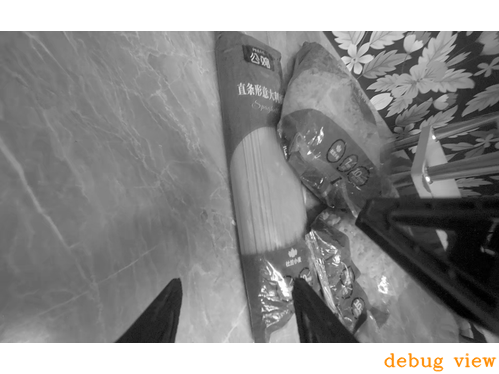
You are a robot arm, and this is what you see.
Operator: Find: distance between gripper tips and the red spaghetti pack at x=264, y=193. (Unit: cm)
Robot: 8.7
